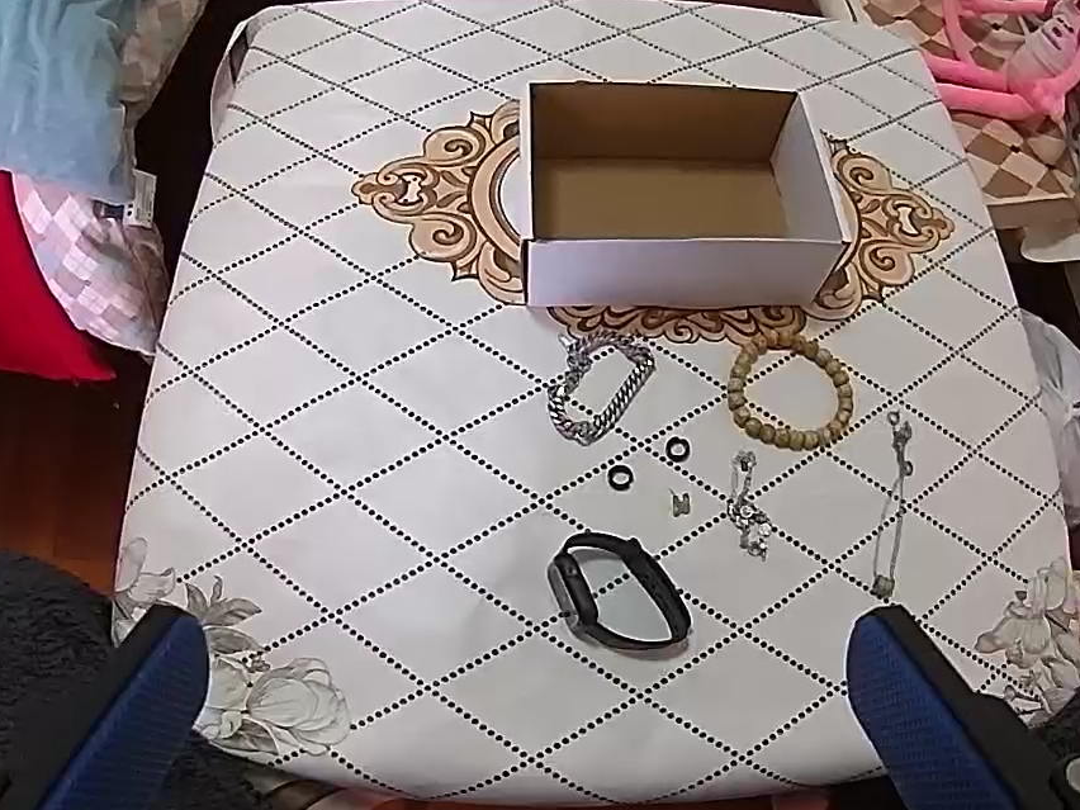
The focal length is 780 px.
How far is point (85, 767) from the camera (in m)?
0.071
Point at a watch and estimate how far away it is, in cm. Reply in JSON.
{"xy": [568, 583], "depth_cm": 35.8}
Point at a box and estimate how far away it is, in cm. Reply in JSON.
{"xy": [659, 194], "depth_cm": 48.5}
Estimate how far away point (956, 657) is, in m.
0.363
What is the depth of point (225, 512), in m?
0.397
